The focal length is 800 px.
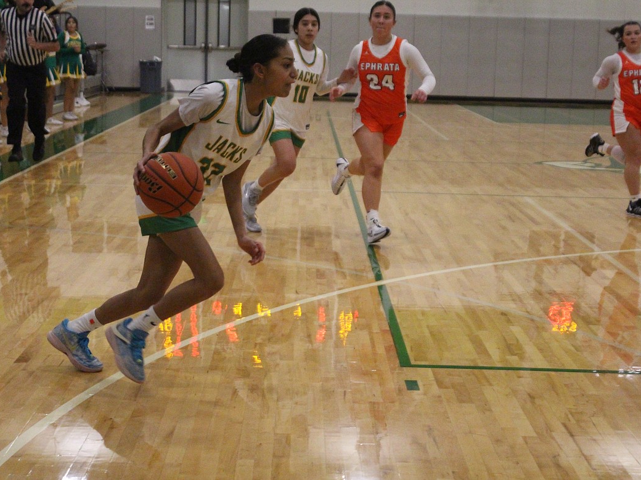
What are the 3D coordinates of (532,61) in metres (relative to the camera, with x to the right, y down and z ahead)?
(5.23, -4.40, 19.70)

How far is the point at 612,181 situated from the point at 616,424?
628cm

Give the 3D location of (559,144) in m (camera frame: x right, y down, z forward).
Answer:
(3.57, -1.43, 11.96)

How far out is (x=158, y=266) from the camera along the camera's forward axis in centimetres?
309

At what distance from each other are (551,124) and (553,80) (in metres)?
5.44

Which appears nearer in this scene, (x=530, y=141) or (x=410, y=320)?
(x=410, y=320)

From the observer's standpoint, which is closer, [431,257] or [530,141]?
[431,257]

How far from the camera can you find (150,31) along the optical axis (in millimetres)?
19425

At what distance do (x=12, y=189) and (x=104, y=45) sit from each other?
42.4 ft

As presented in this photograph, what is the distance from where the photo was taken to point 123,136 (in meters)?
11.2

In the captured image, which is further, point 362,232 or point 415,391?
point 362,232

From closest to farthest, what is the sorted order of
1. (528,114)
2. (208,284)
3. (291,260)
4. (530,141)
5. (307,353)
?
(208,284) < (307,353) < (291,260) < (530,141) < (528,114)

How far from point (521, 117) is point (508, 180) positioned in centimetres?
806

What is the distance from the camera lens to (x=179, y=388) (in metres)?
3.24

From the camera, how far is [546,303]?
178 inches

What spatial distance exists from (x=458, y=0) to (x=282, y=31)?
4.36m

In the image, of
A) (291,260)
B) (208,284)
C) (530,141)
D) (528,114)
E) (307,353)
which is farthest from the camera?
(528,114)

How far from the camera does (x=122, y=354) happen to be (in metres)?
3.16

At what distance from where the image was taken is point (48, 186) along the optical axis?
288 inches

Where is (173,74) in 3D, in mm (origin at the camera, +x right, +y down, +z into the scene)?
(-3686, -4149, 20020)

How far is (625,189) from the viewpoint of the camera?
8307mm

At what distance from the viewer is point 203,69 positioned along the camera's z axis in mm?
19975

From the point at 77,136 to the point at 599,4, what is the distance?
1382cm
